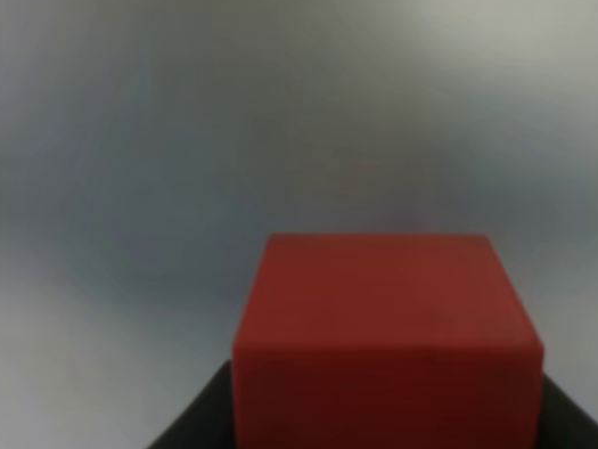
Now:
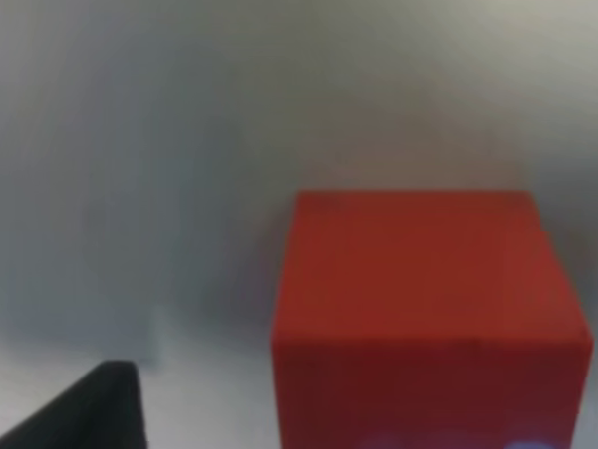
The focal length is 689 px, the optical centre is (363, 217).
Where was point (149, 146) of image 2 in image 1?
[189, 136]
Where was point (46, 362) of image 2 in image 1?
[77, 327]
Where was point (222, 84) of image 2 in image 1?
[253, 88]
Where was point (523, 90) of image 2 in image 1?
[488, 103]
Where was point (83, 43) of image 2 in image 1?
[146, 50]
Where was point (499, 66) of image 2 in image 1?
[470, 83]
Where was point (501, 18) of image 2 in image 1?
[472, 45]
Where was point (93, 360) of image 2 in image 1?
[119, 326]
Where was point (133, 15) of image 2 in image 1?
[189, 29]
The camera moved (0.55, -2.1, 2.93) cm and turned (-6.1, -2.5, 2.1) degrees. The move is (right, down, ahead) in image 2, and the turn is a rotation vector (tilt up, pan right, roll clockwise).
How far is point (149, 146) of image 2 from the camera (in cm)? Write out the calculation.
Same point in image 1: (189, 136)
Lens distortion: small
With the camera's turn undone = (189, 136) rotated by (6.1, 2.5, -2.1) degrees = (214, 68)
Parallax in y = 68 - 146 = -78 px
Pixels from centre = 68 - 217 = -149 px
Depth = (focal length × move down - pixels from centre × move ahead) / parallax = (689 × (-2.1) - (-149) × 2.93) / (-78) = (-1446.9 - (-436.57)) / (-78) = -1010.33 / (-78) = 13.0 cm
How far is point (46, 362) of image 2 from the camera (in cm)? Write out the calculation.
Same point in image 1: (77, 327)
Lens distortion: small
With the camera's turn undone = (77, 327) rotated by (6.1, 2.5, -2.1) degrees = (118, 261)
Parallax in y = 261 - 362 = -101 px
Pixels from centre = 261 - 217 = 44 px
Depth = (focal length × move down - pixels from centre × move ahead) / parallax = (689 × (-2.1) - 44 × 2.93) / (-101) = (-1446.9 - 128.92) / (-101) = -1575.82 / (-101) = 15.6 cm
